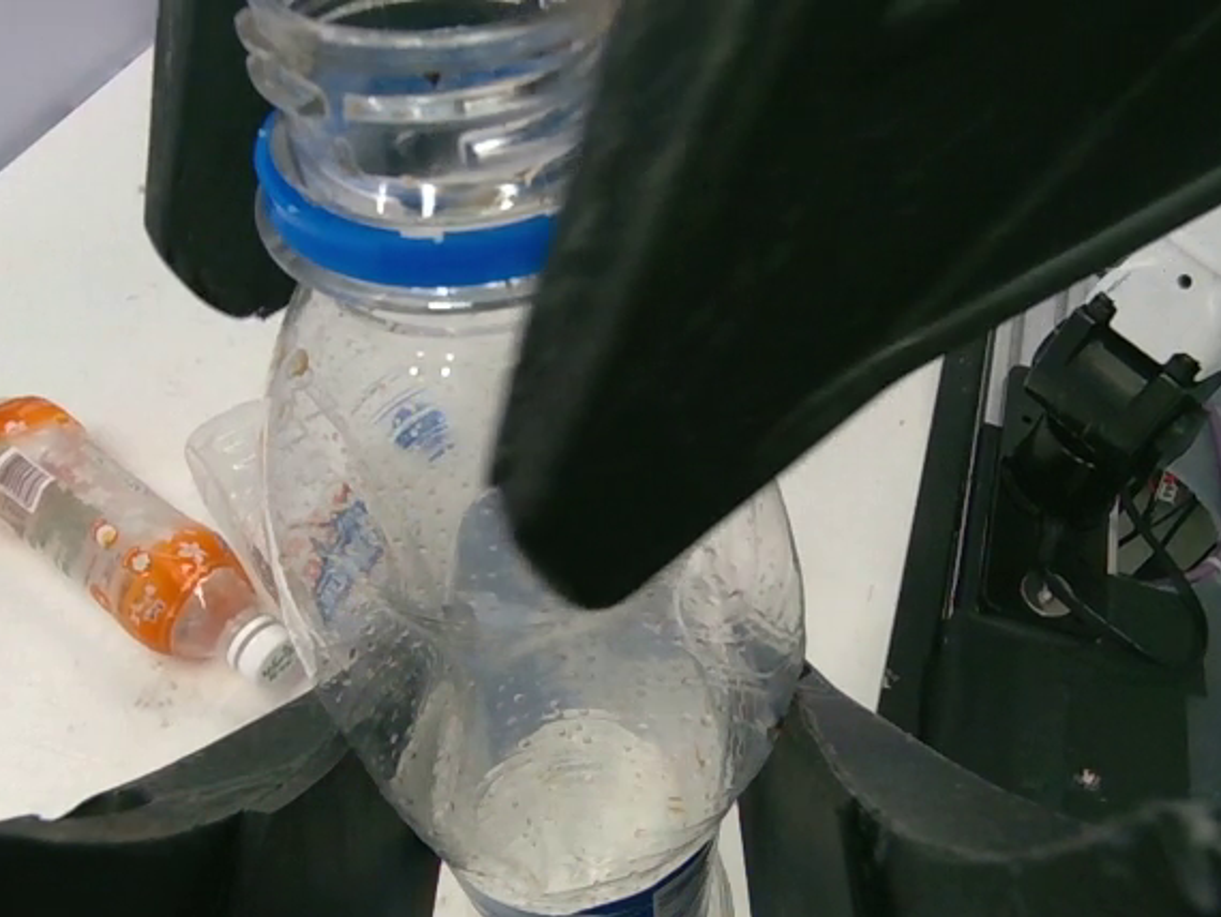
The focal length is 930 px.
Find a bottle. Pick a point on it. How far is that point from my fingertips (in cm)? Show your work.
Where the fingertips would meet: at (597, 631), depth ≈ 14.9 cm
Bottle: at (24, 465), depth ≈ 46.7 cm
Ahead = object depth - fingertip depth = 46.7 - 14.9 = 31.8 cm
Right of the fingertips ≈ -30.2 cm
Down from the fingertips ≈ -4.7 cm
Total distance = sqrt(ahead^2 + right^2 + down^2) = sqrt(31.8^2 + (-30.2)^2 + (-4.7)^2) = 44.1 cm
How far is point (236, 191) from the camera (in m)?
0.087
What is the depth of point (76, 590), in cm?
49.6
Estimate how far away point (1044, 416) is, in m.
0.521
